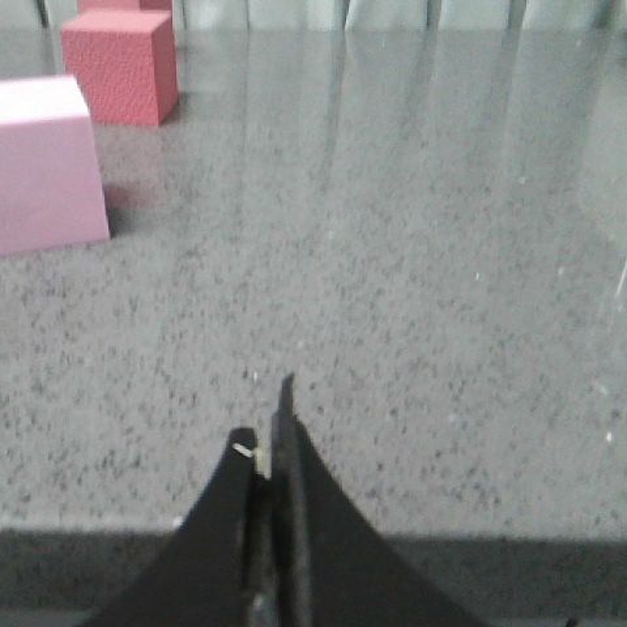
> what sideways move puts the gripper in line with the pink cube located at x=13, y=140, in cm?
10.5 centimetres left
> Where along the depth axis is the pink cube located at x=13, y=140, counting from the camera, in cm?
26.6 centimetres
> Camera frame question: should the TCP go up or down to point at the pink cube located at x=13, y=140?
Up
